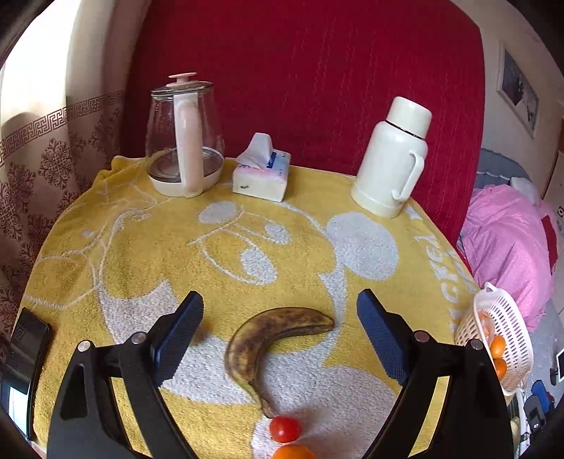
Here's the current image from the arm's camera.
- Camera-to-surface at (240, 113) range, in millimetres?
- About 680 mm.
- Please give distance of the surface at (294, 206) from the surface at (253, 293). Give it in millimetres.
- About 188 mm.
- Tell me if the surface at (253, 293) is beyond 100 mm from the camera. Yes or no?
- Yes.
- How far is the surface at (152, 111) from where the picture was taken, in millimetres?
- About 261 mm.
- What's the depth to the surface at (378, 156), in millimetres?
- About 367 mm.
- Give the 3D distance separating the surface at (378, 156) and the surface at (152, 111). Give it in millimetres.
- About 407 mm.
